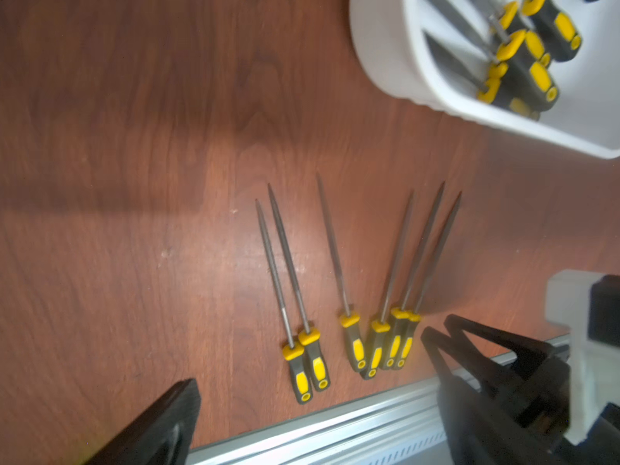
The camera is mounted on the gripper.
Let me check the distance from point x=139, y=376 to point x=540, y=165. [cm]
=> 39.0 centimeters
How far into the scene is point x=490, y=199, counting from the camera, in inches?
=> 9.7 inches
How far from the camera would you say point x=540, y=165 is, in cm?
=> 25.6 centimeters
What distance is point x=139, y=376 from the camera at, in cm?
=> 18.0 centimeters
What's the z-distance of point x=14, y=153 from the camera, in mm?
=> 122 millimeters
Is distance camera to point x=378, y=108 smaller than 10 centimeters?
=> no
